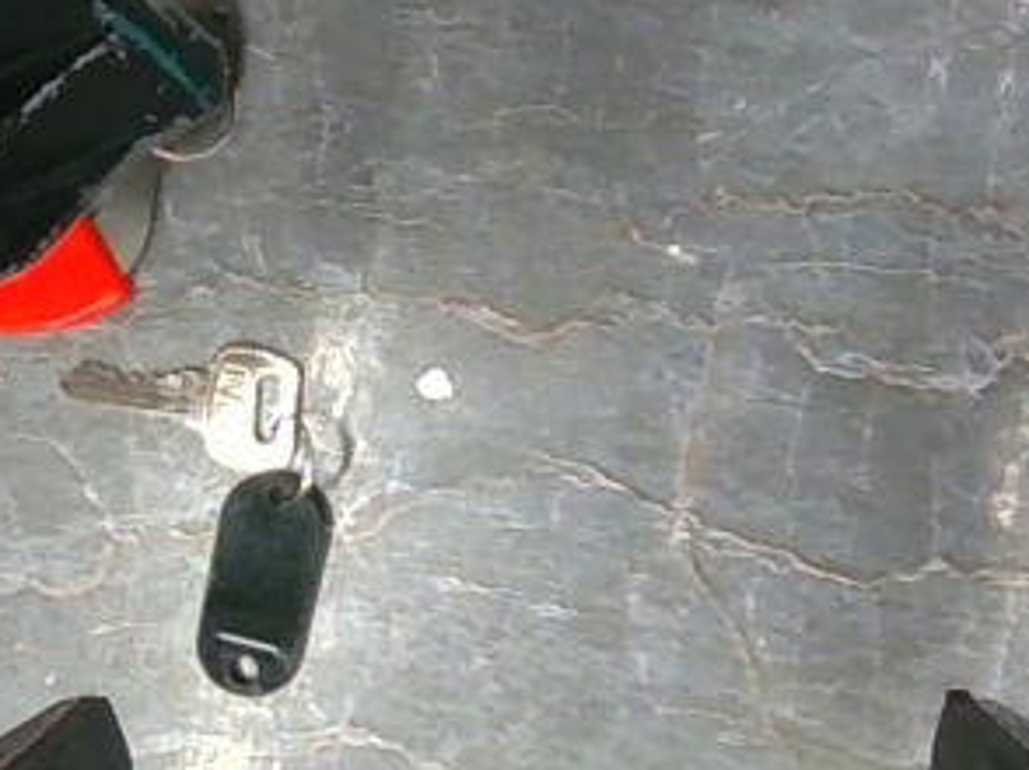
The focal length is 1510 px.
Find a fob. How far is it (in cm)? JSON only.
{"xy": [274, 516], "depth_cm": 31.4}
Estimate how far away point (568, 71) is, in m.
0.289
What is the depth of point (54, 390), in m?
0.321
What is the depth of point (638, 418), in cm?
29.9
